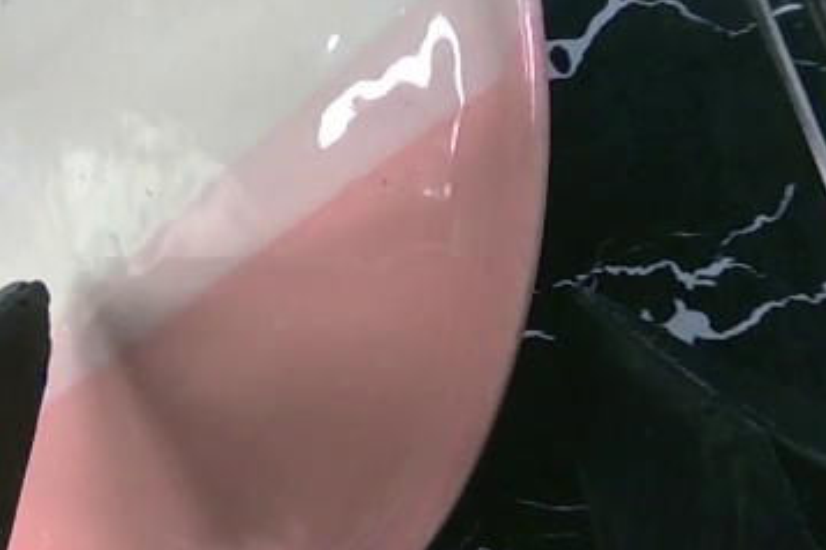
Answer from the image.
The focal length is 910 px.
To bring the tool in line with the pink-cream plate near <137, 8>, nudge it left.
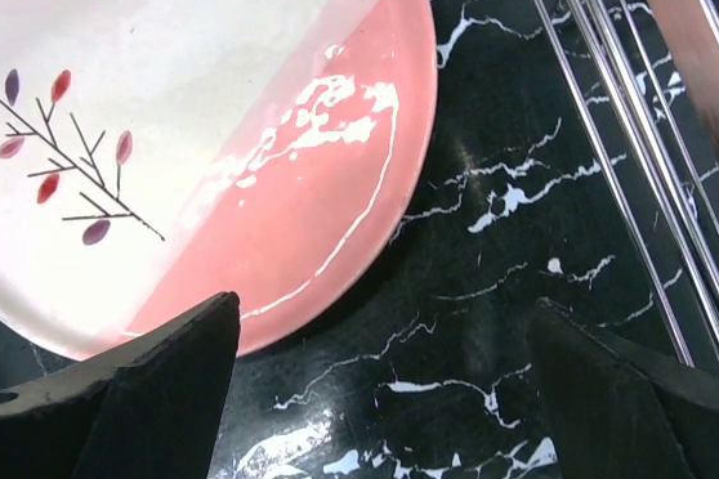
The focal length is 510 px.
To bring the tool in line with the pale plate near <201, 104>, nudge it left.
